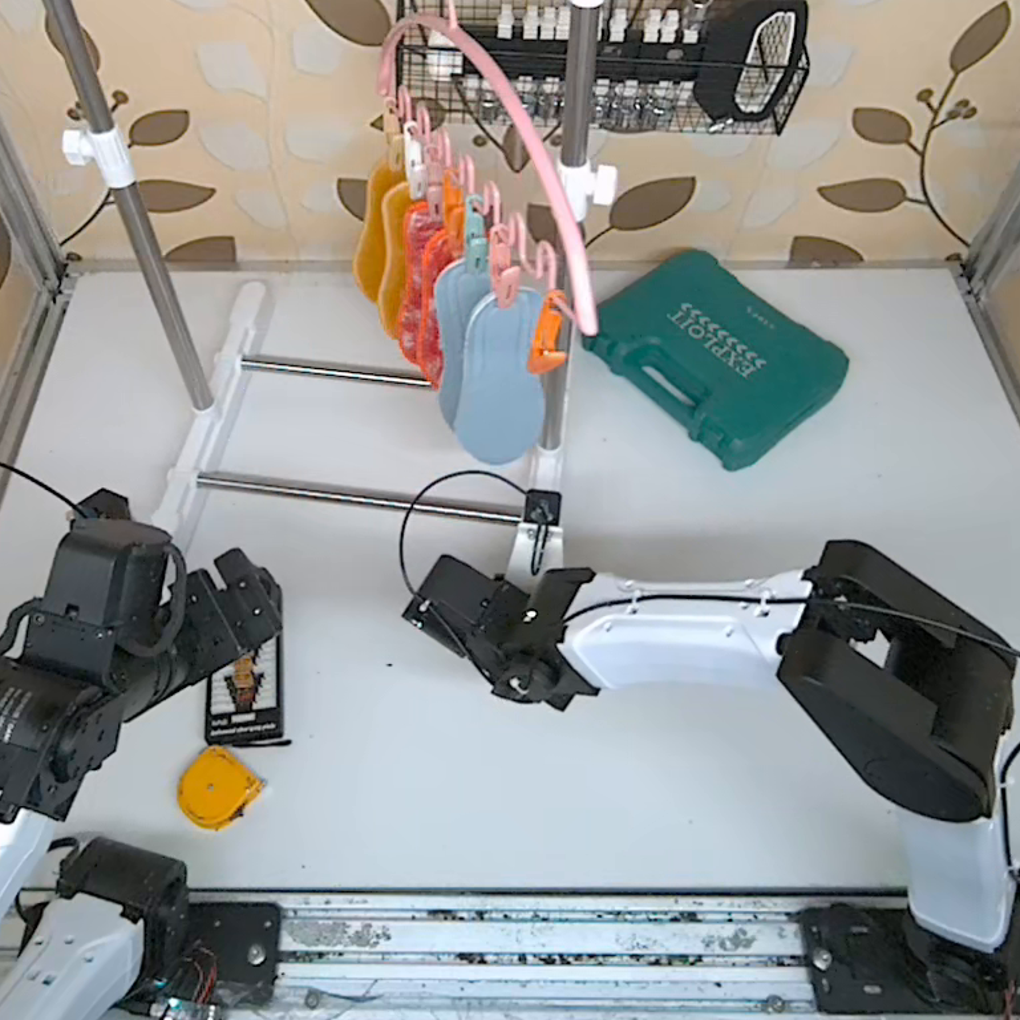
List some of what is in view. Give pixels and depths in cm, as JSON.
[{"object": "yellow tape measure", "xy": [214, 790], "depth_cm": 82.4}]
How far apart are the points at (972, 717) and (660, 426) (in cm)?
58.7
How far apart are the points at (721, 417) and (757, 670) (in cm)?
52.2
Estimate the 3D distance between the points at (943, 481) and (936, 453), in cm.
3.3
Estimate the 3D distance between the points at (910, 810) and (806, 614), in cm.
11.9
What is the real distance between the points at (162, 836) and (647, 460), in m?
0.59
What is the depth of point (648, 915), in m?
0.79
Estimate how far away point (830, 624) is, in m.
0.54
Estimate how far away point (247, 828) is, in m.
0.83
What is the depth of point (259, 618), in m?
0.67
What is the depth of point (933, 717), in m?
0.49
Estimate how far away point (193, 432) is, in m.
1.03
